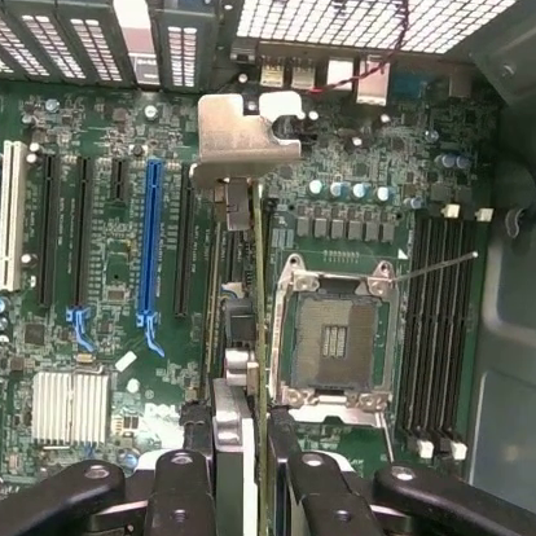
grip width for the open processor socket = 3.0 in
